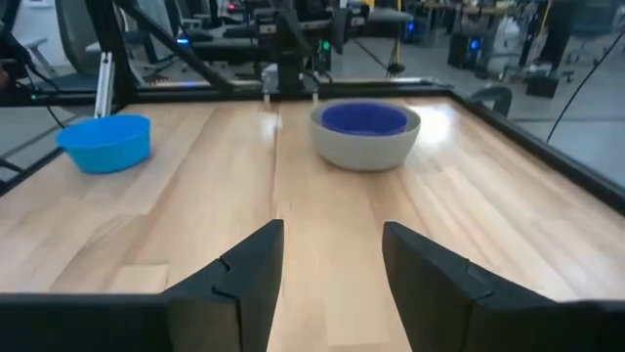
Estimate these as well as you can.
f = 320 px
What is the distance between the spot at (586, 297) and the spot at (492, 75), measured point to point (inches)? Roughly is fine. approximately 173 inches
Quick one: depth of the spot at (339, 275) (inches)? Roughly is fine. approximately 12 inches
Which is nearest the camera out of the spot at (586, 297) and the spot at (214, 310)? the spot at (214, 310)
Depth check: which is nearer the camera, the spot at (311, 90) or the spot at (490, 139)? the spot at (490, 139)
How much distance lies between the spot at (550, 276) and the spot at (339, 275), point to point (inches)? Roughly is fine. approximately 8 inches
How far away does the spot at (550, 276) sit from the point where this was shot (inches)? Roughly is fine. approximately 12 inches
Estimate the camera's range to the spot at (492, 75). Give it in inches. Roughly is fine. approximately 154 inches
